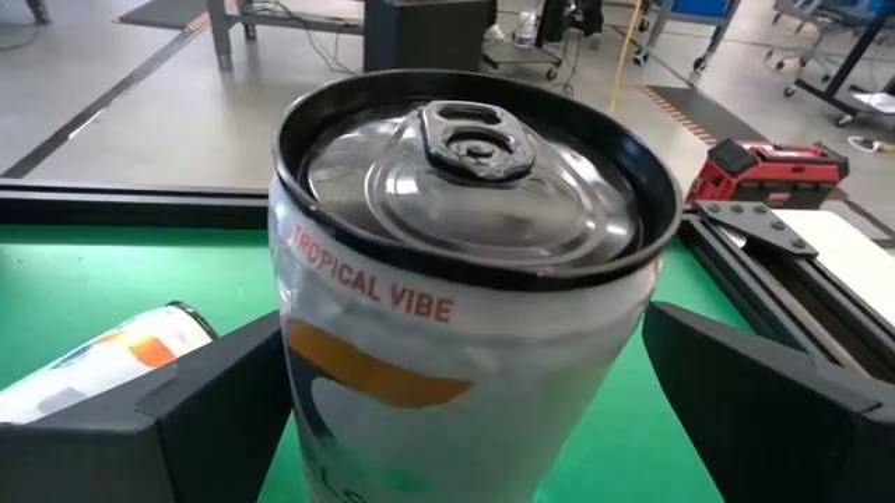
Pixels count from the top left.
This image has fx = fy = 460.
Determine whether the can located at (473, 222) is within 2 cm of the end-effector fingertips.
No.
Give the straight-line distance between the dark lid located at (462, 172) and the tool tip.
Approximately 0.048 m.
